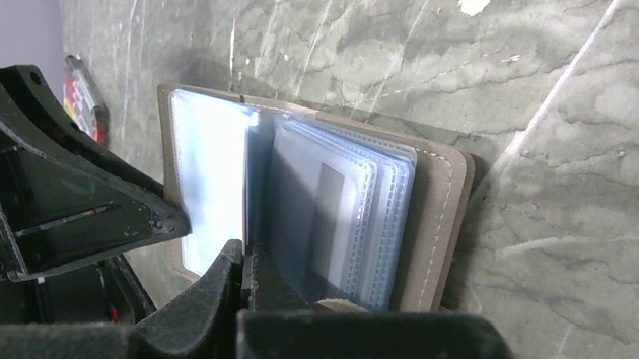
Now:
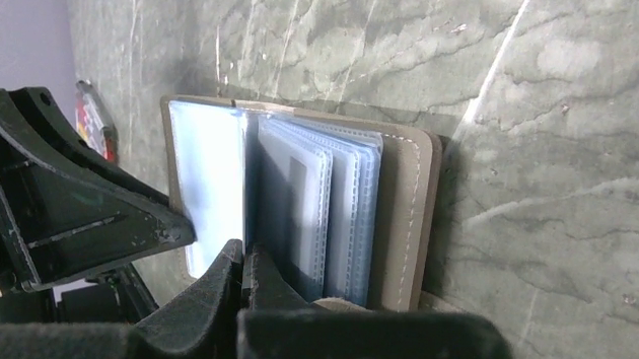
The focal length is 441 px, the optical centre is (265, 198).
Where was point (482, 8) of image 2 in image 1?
[539, 42]
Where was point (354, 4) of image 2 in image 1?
[394, 18]
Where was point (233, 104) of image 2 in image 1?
[245, 101]
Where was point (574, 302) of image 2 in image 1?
[610, 342]
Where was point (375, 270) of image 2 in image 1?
[399, 288]
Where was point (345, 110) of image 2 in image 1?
[375, 122]
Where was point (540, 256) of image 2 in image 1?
[577, 293]
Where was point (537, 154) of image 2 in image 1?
[584, 195]
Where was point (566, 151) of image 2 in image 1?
[617, 196]
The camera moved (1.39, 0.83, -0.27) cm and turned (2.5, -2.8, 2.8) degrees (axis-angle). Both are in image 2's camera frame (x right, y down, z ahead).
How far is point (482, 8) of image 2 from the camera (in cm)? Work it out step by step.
In image 1: (539, 42)
Lens distortion: small
Corrected for the turn = (539, 42) rotated by (-2.5, 2.8, -2.8) degrees = (558, 45)
Shift in x = 558 - 482 = 76 px
Pixels from centre = 558 - 265 = 293 px
Depth = (focal length * move right - pixels from centre * move ahead) / shift = (441 * 1.39 - 293 * (-0.27)) / 76 = (612.99 - (-79.11)) / 76 = 692.1 / 76 = 9.1 cm
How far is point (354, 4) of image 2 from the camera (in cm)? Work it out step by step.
In image 1: (394, 18)
Lens distortion: small
Corrected for the turn = (394, 18) rotated by (-2.5, 2.8, -2.8) degrees = (407, 31)
Shift in x = 407 - 354 = 53 px
Pixels from centre = 407 - 265 = 142 px
Depth = (focal length * move right - pixels from centre * move ahead) / shift = (441 * 1.39 - 142 * (-0.27)) / 53 = (612.99 - (-38.34)) / 53 = 651.33 / 53 = 12.3 cm
